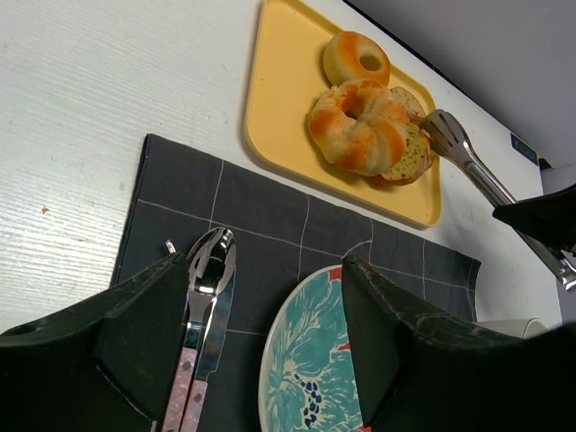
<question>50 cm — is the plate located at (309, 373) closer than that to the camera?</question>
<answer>yes</answer>
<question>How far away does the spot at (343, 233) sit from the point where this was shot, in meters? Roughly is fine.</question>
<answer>Looks like 0.42 m.</answer>
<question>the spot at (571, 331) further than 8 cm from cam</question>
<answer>no</answer>
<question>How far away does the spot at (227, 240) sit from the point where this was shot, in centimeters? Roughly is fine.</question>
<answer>Somewhere near 31 cm.</answer>
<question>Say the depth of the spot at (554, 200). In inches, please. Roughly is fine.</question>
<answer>It's roughly 17 in from the lens.</answer>
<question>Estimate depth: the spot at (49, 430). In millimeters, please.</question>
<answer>I'd say 62 mm.</answer>
